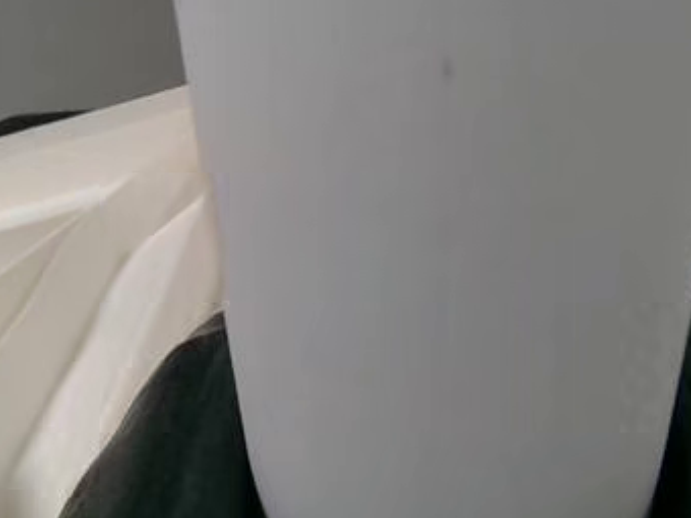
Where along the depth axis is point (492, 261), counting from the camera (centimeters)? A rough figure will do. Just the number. 5
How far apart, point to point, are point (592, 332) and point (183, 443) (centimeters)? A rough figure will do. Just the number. 3
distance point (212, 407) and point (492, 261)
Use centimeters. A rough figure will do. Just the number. 3
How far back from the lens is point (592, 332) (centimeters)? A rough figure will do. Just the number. 5
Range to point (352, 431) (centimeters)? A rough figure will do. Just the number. 5
